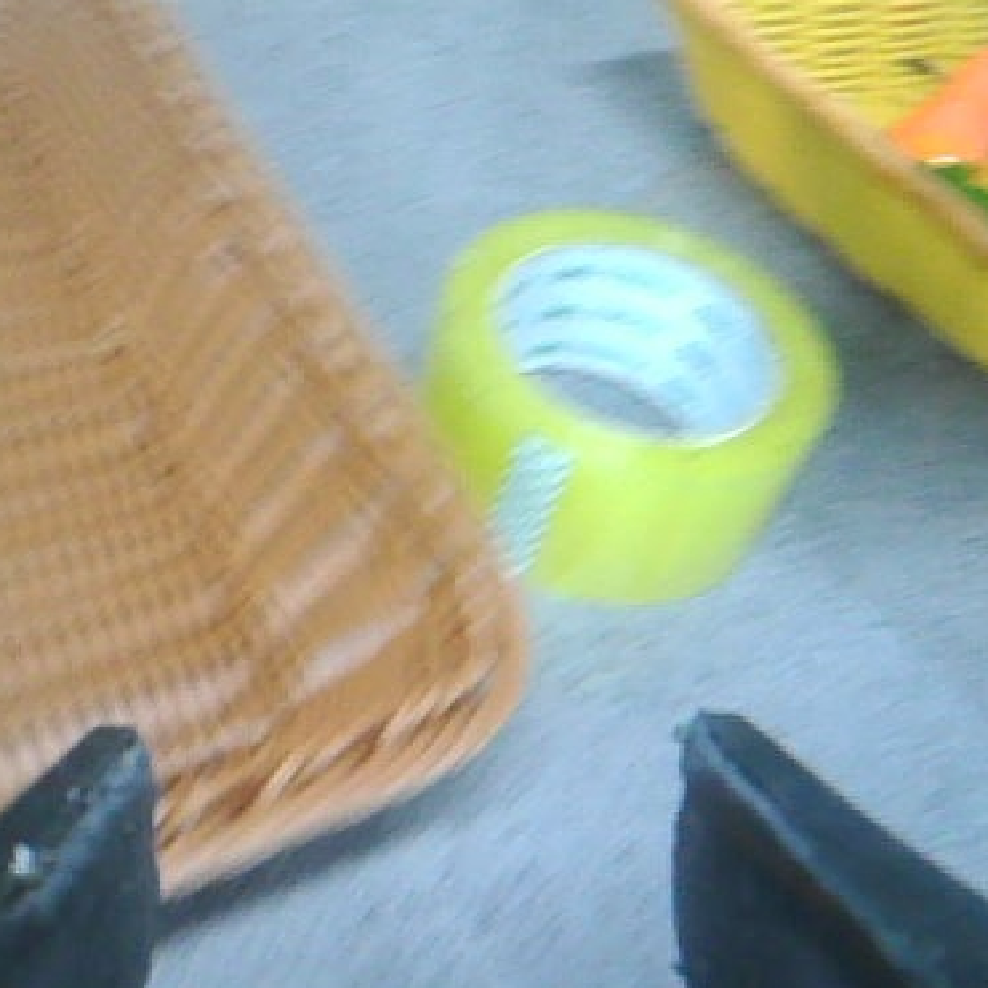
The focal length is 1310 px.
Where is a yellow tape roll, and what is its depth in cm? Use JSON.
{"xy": [568, 307], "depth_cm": 39.8}
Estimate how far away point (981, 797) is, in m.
0.333
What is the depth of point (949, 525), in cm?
39.5
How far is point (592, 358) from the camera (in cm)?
41.4
